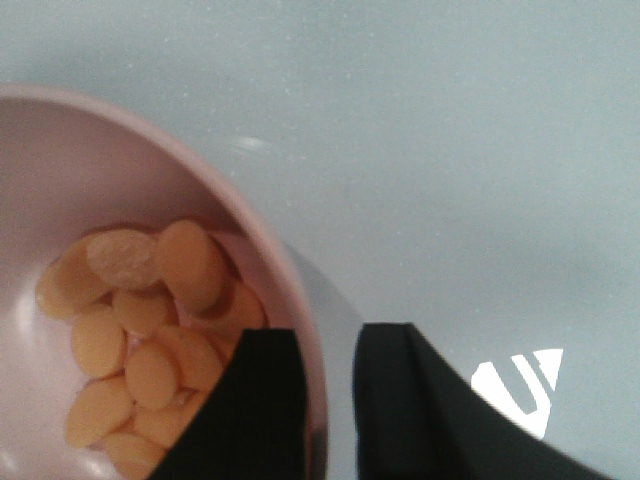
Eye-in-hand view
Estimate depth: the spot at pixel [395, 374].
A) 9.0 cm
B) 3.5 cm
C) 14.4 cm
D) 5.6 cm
A

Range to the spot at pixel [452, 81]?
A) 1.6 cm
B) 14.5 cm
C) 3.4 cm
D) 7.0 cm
B

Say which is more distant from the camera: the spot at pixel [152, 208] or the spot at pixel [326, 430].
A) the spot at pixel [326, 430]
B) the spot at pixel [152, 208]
B

